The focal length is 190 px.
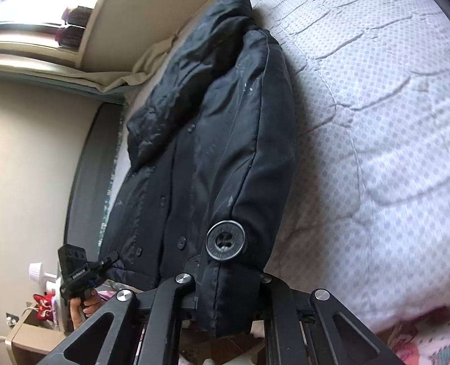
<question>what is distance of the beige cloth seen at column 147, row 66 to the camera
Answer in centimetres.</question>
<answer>86 cm.</answer>
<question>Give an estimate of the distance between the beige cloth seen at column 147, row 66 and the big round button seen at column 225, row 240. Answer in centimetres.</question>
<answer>111 cm.</answer>
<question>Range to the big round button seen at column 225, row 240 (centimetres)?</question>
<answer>8 cm.</answer>
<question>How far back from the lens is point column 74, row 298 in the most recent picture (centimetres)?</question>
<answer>25 cm.</answer>
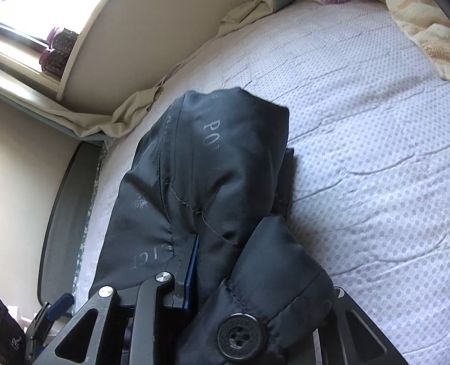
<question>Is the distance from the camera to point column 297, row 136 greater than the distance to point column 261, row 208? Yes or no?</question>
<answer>Yes.</answer>
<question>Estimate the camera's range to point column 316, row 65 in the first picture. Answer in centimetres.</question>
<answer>14 cm.</answer>
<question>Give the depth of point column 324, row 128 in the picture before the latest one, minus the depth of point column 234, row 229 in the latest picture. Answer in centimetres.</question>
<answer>3 cm.</answer>
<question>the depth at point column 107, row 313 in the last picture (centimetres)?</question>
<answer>5 cm.</answer>
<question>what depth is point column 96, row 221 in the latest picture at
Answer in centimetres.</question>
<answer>73 cm.</answer>
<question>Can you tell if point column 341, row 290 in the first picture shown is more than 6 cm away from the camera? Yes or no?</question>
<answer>Yes.</answer>
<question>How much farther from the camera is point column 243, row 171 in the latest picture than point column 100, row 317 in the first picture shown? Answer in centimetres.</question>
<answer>6 cm.</answer>
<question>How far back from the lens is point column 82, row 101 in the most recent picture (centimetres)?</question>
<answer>82 cm.</answer>
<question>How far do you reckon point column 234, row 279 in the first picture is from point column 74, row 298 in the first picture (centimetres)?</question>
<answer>41 cm.</answer>
